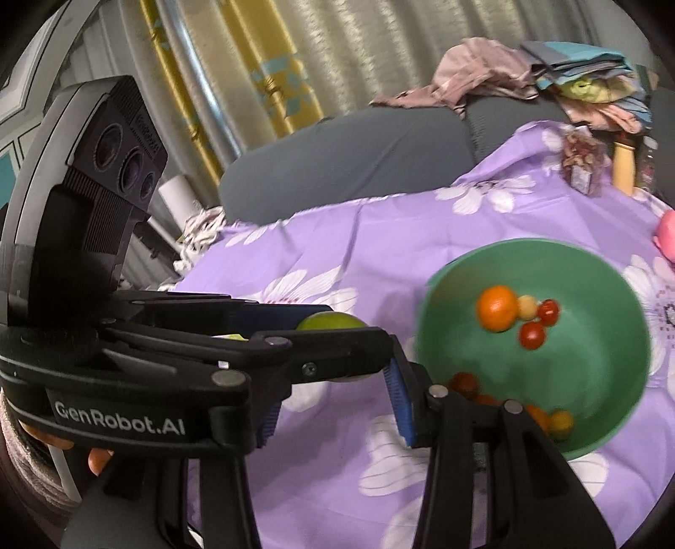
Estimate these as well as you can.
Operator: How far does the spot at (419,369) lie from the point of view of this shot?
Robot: 3.6 inches
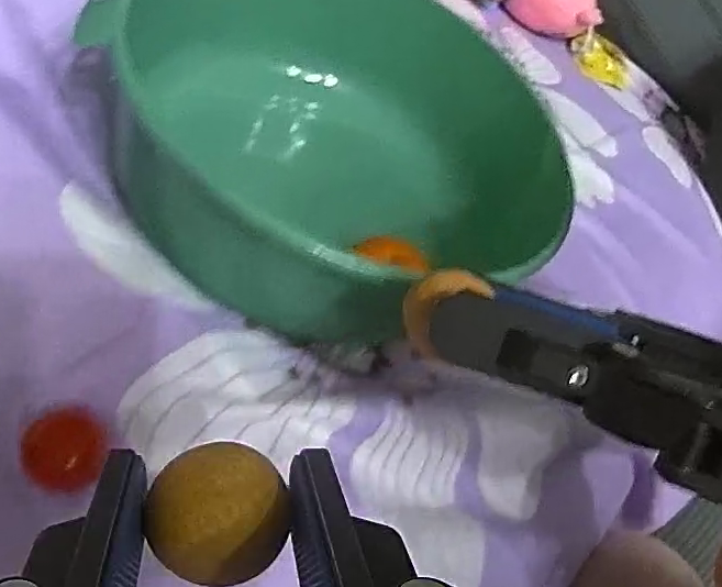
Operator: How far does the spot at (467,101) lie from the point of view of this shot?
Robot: 13.6 inches
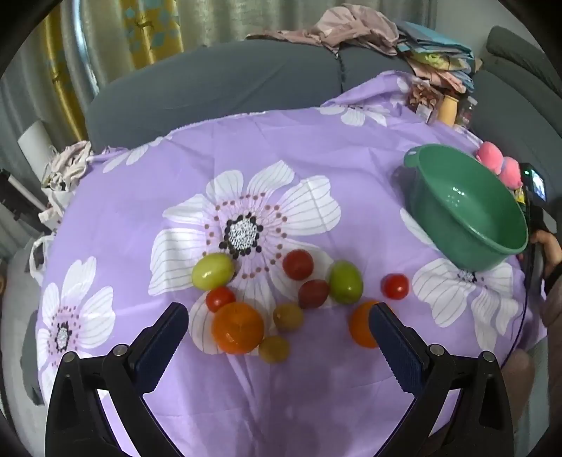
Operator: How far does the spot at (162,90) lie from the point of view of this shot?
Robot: 16.0 inches
